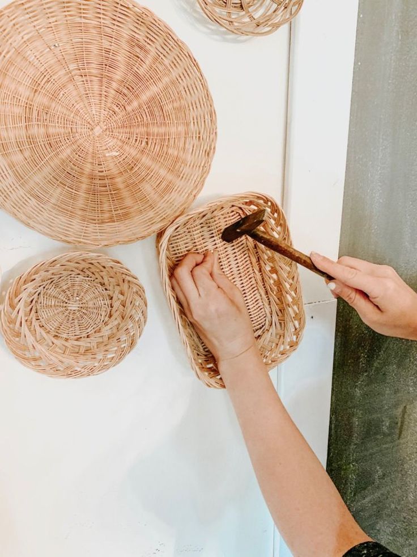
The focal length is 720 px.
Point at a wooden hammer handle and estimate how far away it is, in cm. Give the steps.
Position in the image: (287, 252)
Endpoints: (249, 232), (332, 278)
Span in the image = √((332 - 249)² + (278 - 232)²) = 95 px
True span ≈ 11.0 cm
Depth = focal length · true span / span in the image = 720 · 11.0 / 95 = 83.4 cm
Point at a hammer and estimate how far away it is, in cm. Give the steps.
Position in the image: (268, 240)
Endpoints: (234, 222), (332, 277)
Span in the image = √((332 - 234)² + (277 - 222)²) = 112 px
True span ≈ 13.0 cm
Depth = focal length · true span / span in the image = 720 · 13.0 / 112 = 83.6 cm
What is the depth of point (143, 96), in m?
0.808
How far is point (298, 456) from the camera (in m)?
0.780
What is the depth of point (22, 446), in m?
0.894
